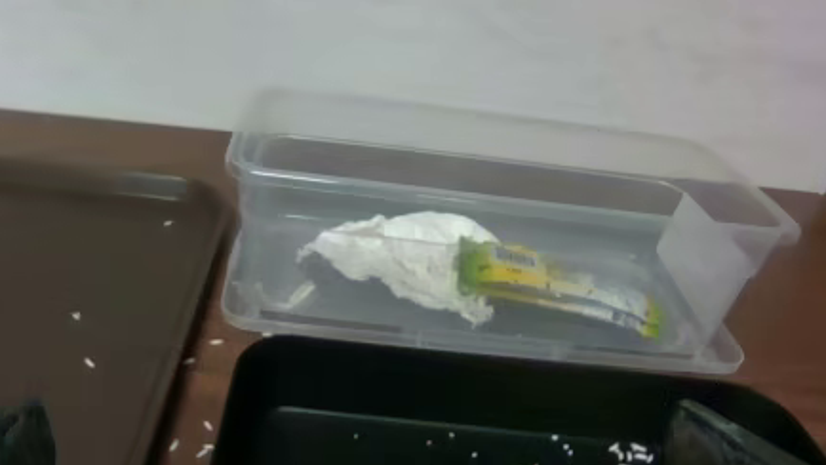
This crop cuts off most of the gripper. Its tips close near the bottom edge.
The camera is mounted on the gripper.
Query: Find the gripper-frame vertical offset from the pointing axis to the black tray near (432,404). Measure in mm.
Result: 139 mm down
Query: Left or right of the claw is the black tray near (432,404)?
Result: right
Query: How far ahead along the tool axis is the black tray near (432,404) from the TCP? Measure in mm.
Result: 174 mm
